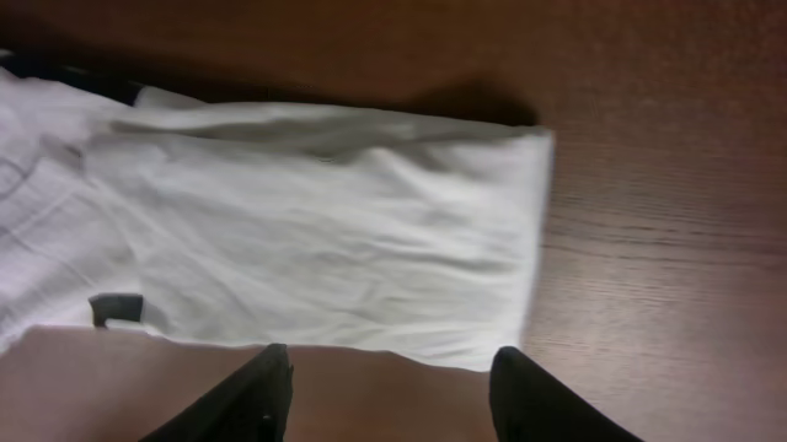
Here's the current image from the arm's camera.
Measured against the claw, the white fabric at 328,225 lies left.
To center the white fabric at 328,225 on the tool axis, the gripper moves 1.4 inches to the left and 1.1 inches down.
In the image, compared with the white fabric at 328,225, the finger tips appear lower.
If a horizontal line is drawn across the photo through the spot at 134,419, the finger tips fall above it.
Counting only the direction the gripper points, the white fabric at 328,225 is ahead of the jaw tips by 5.5 inches.
